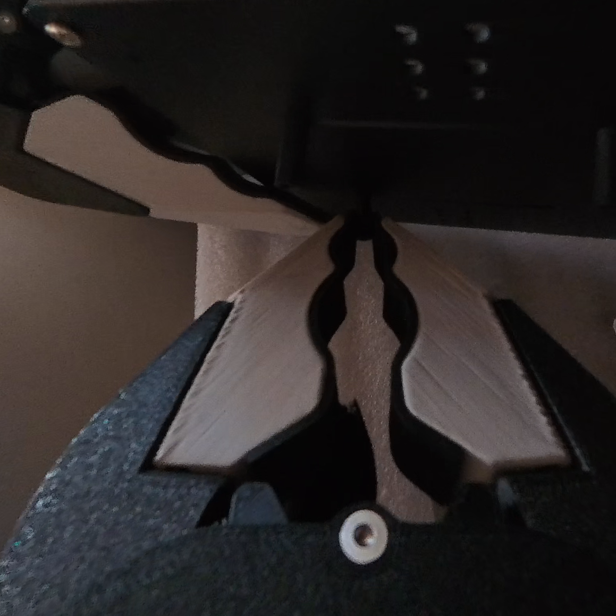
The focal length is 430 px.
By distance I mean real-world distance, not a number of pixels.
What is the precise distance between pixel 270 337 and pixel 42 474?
15.5cm

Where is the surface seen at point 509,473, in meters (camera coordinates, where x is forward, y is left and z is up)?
(0.062, -0.030, -0.024)

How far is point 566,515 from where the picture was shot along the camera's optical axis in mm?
56

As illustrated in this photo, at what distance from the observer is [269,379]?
8.0cm

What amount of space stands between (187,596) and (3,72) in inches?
5.85

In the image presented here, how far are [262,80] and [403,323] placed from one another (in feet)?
0.204

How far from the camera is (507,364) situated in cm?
7.7

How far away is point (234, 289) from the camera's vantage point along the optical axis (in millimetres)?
193

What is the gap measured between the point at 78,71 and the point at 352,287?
12.0 centimetres

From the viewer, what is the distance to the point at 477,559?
5.1 cm

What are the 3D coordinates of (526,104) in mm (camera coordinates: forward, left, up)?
(67, -39, 36)

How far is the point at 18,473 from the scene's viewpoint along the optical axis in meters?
0.199

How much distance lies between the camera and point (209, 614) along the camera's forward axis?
0.169 ft

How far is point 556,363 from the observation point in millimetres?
76

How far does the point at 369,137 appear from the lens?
0.093 metres

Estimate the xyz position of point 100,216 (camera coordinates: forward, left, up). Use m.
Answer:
(0.223, 0.098, 0.047)
